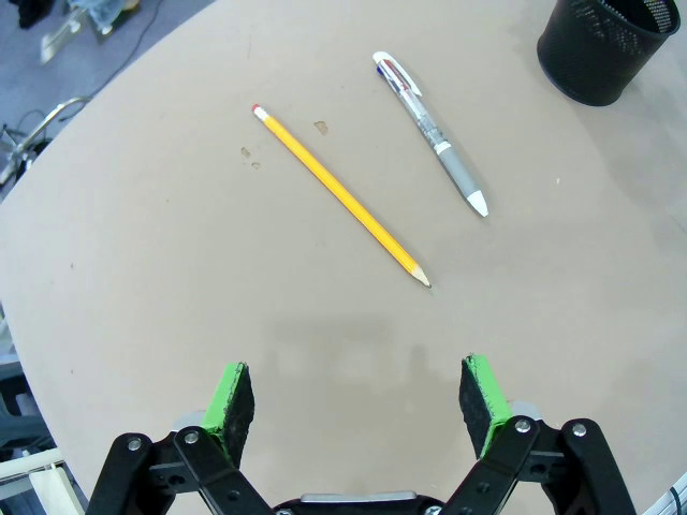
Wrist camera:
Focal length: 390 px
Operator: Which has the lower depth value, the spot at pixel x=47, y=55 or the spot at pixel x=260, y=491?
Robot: The spot at pixel x=260, y=491, by the look of it.
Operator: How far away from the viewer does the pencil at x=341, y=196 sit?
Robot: That's 25.4 cm.
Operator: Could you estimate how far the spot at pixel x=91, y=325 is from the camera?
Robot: Around 27.8 cm.
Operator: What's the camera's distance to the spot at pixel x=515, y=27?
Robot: Its depth is about 25.3 cm.
